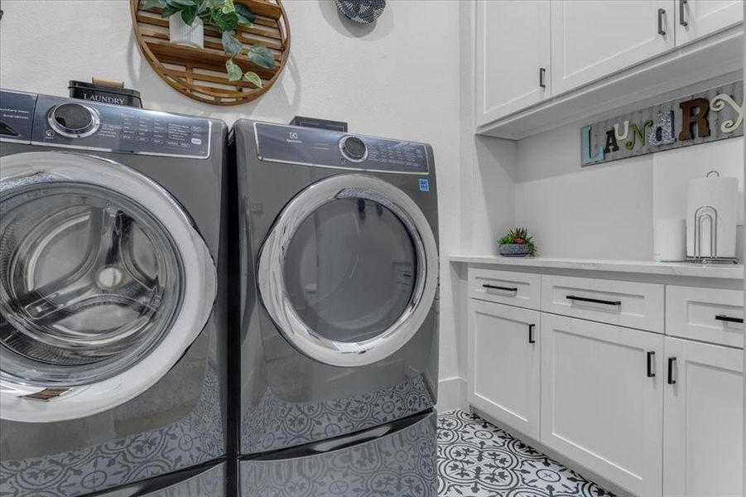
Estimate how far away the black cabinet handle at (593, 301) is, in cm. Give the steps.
Opposite edges: (565, 297), (621, 303)
Real span: about 21.0 cm
Span in pixels = sqrt((621 - 565)^2 + (303 - 297)^2) = 56 px
Focal length: about 400 px
Depth = focal length * real span / span in pixels = 400 * 21.0 / 56 = 150.0 cm
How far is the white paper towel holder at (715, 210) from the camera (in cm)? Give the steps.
Opposite edges: (713, 171), (710, 260)
Real span: about 30.8 cm
Span in pixels = sqrt((713 - 710)^2 + (260 - 171)^2) = 89 px
Depth = focal length * real span / span in pixels = 400 * 30.8 / 89 = 138.4 cm
